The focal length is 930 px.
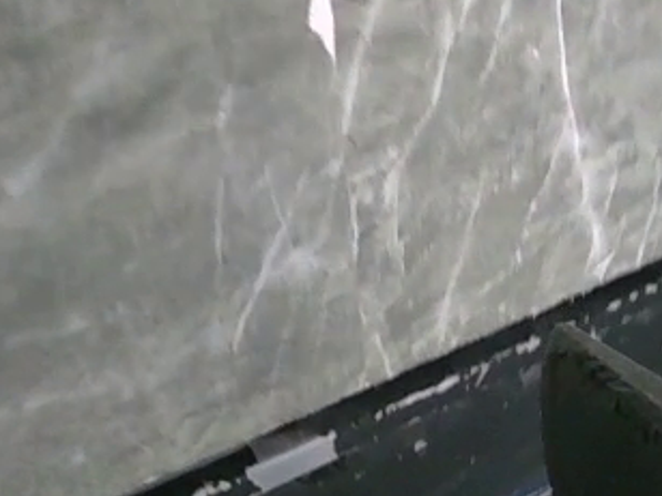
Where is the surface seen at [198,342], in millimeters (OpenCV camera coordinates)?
(-35, 25, 246)

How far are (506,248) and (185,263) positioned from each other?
0.365 feet

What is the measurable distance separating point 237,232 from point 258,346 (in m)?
0.04

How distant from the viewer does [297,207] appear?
9.84 inches

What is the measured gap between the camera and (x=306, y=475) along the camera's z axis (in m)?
0.28

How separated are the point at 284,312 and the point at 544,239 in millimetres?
98

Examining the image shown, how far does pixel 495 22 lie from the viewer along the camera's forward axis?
266 millimetres

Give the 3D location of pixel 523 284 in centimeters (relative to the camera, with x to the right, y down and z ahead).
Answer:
(6.3, 1.2, 30.8)

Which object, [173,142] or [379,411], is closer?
[173,142]

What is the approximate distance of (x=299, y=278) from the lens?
258 millimetres

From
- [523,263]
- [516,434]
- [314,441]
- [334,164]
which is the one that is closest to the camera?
[334,164]

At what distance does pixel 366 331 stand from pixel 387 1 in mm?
96

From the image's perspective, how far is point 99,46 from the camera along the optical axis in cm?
20.7

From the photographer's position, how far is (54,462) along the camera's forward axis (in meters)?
0.23

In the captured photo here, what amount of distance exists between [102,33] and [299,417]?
127 millimetres

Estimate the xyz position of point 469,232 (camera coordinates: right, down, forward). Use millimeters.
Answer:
(42, -5, 287)

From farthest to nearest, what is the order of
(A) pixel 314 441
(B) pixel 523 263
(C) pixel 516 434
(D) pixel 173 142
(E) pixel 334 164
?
(C) pixel 516 434 → (B) pixel 523 263 → (A) pixel 314 441 → (E) pixel 334 164 → (D) pixel 173 142

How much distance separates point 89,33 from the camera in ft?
0.67

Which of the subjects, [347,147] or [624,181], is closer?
[347,147]

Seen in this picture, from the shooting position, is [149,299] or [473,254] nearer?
[149,299]

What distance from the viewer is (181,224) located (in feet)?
0.76

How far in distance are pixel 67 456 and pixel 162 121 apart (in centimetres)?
8.9

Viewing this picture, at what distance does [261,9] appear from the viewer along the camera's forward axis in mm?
225
